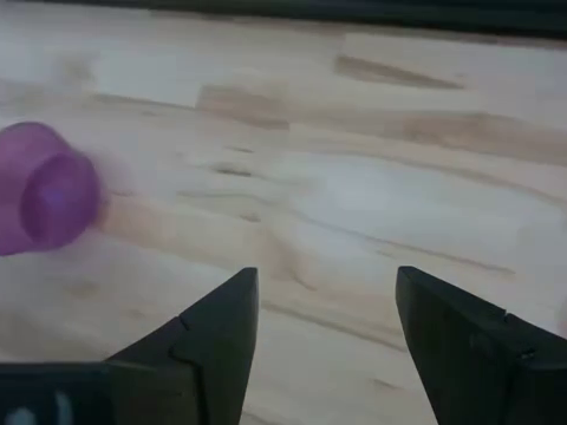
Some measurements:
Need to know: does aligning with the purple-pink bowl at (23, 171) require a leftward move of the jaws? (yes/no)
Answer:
yes
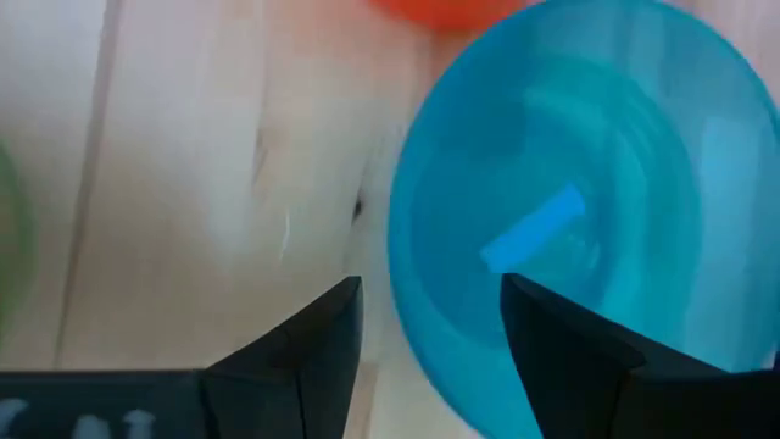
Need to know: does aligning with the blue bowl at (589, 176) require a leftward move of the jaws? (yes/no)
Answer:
no
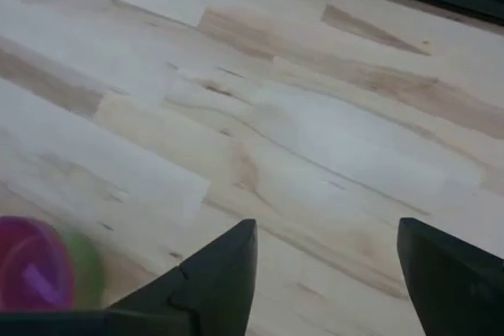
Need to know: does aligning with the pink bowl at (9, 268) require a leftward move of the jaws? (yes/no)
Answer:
yes
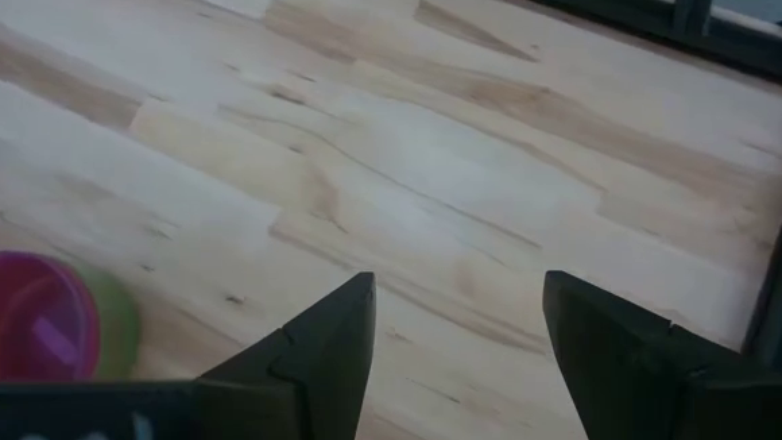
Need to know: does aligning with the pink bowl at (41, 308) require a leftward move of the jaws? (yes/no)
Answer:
yes
